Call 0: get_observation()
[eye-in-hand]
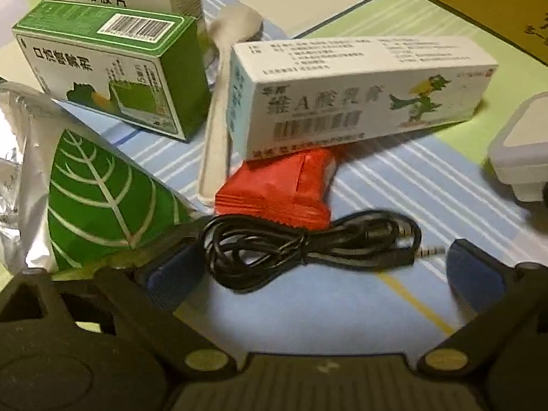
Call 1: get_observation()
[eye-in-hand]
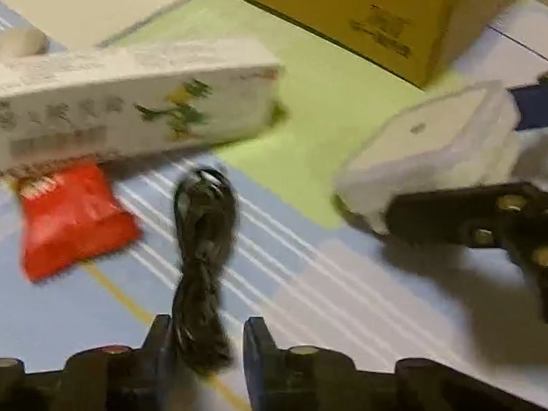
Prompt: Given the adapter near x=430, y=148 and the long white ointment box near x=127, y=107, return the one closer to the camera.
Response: adapter

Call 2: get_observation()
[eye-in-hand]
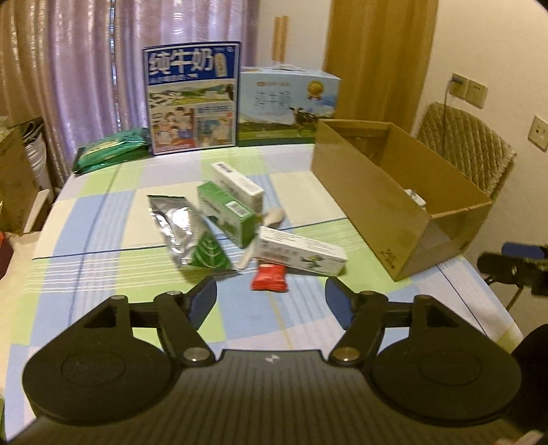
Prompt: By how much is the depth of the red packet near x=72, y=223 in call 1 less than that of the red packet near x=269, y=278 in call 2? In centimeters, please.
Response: 14

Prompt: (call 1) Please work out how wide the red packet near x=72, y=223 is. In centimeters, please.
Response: 4

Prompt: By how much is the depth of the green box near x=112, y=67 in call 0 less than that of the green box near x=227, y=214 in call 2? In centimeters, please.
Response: 21

